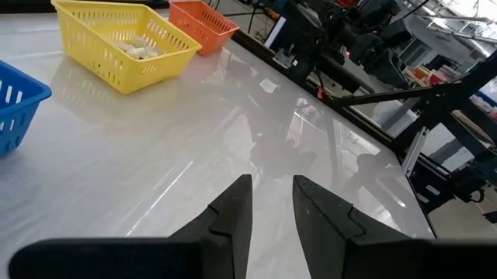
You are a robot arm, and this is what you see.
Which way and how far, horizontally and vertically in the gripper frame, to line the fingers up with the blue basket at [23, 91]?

left by 17.0 centimeters, up by 2.9 centimeters

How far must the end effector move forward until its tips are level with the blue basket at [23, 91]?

about 7.9 centimeters

